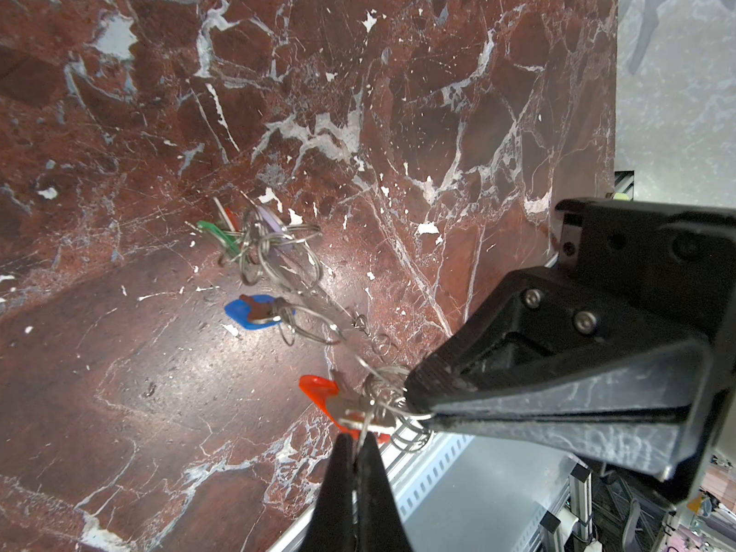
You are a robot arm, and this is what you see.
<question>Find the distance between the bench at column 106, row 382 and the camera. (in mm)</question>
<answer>The depth is 172 millimeters.</answer>
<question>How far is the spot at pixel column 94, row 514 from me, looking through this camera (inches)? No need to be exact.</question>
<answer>Maybe 7 inches.</answer>
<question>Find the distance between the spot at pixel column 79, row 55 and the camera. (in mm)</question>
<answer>Roughly 140 millimeters.</answer>
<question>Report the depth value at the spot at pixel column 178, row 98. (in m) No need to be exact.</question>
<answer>0.17 meters or so.</answer>
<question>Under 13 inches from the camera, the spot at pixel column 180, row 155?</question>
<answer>yes</answer>
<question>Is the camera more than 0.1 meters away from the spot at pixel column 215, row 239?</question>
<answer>yes</answer>
